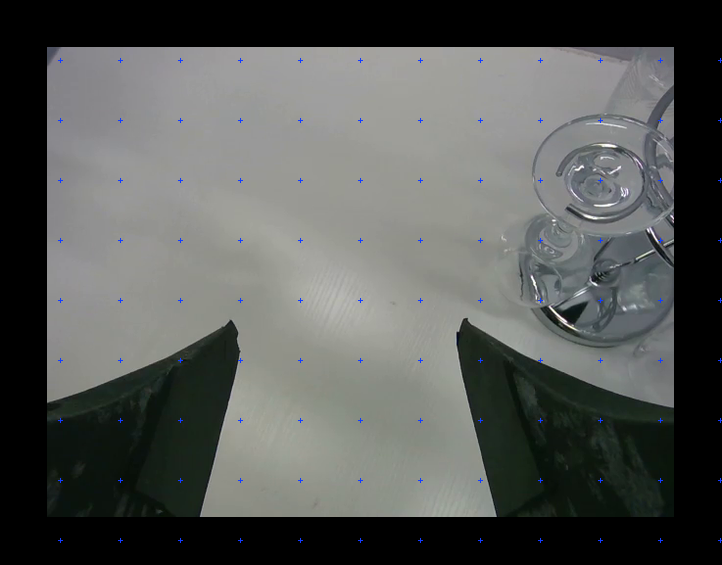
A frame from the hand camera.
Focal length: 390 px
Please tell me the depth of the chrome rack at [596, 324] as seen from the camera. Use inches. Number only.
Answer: 15.2
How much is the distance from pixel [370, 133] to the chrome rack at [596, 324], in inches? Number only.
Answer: 13.7
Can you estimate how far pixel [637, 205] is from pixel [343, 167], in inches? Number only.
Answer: 14.2
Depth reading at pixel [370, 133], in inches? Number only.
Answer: 19.7
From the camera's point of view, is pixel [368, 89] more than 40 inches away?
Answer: no
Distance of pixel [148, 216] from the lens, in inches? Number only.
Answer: 21.0
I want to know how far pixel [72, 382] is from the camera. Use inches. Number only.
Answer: 19.5
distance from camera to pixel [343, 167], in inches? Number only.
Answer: 19.6
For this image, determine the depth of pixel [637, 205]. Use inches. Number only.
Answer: 7.7
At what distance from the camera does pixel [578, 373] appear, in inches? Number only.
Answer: 15.6
